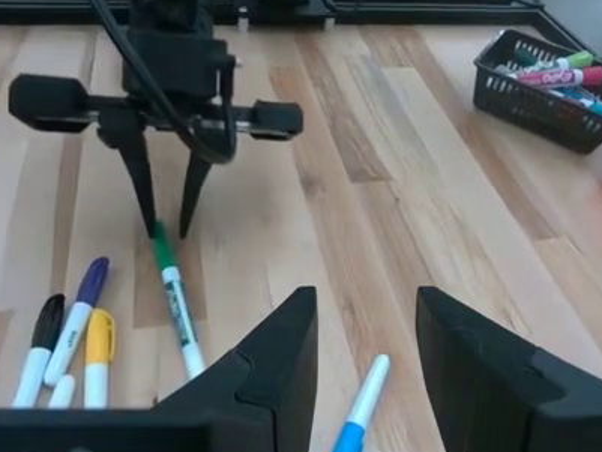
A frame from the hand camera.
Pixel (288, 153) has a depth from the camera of 440 mm.
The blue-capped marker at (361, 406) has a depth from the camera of 281 mm.
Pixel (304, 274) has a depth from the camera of 352 mm.
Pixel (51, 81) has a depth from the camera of 302 mm.
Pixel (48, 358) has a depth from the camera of 286 mm.
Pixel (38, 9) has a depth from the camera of 542 mm.
